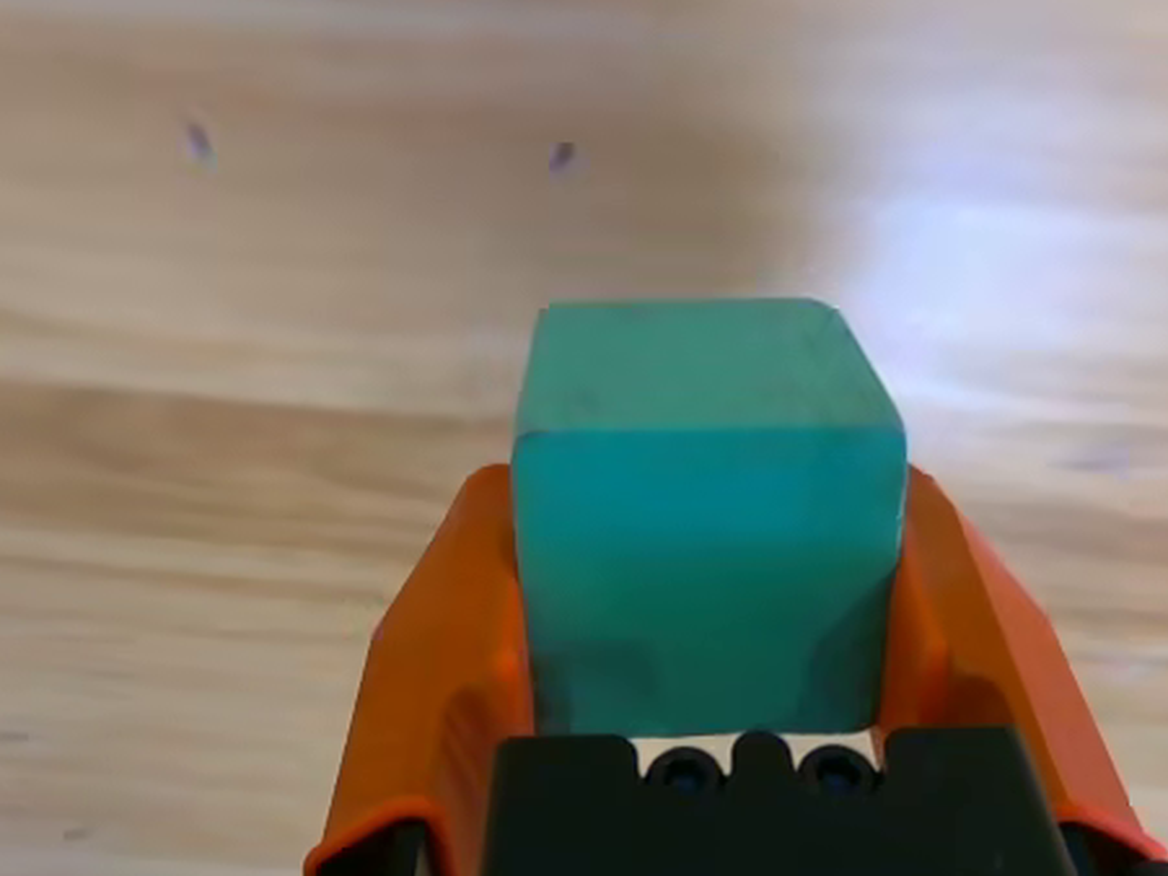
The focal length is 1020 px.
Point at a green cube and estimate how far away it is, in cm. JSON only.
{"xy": [695, 506], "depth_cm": 10.7}
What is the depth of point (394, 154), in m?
0.183
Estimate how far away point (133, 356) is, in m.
0.204
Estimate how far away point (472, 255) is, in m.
0.190
